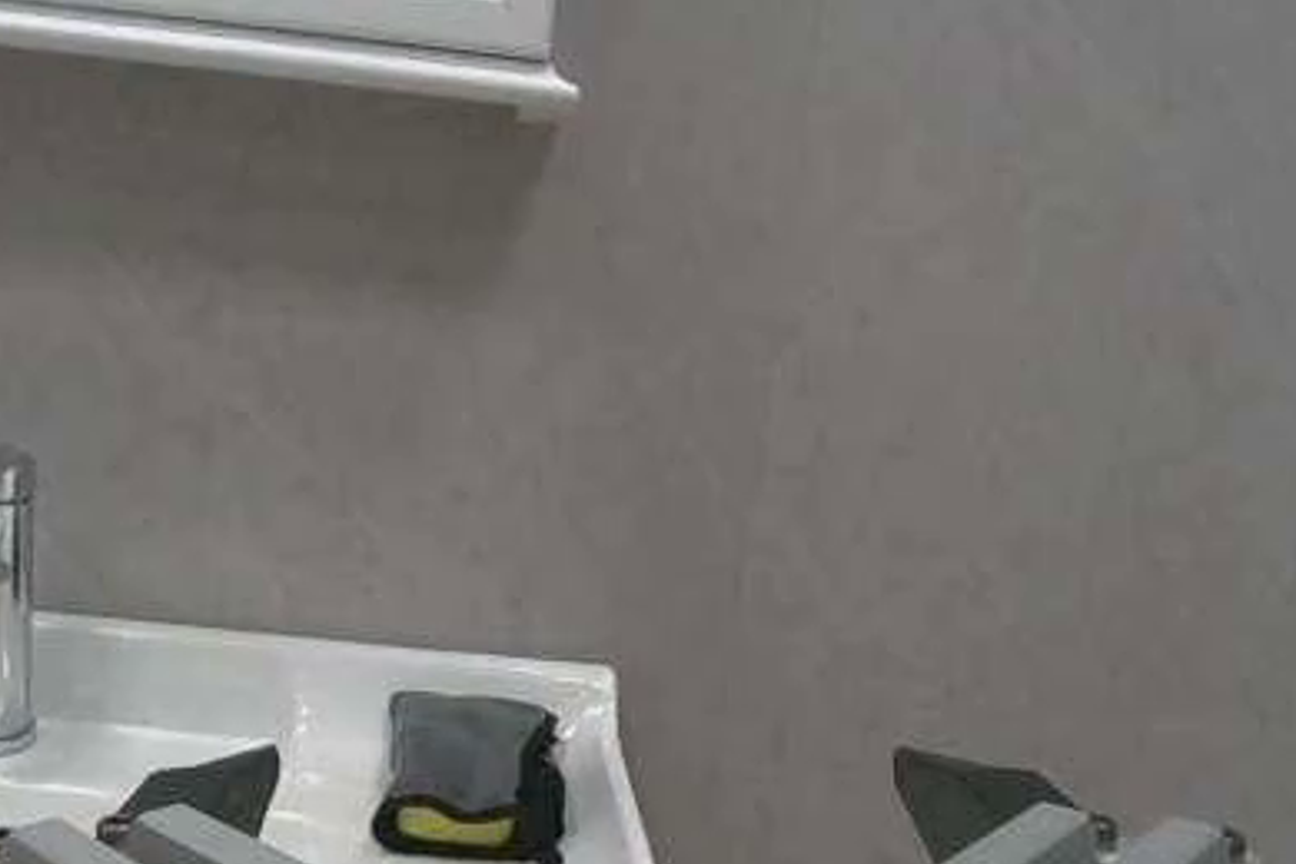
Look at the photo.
Query: Grasp planning: width of the dark towel, in cm?
Result: Something like 10.5 cm.
Query: From the camera, how far is the dark towel, in cm?
Result: Approximately 75.5 cm.
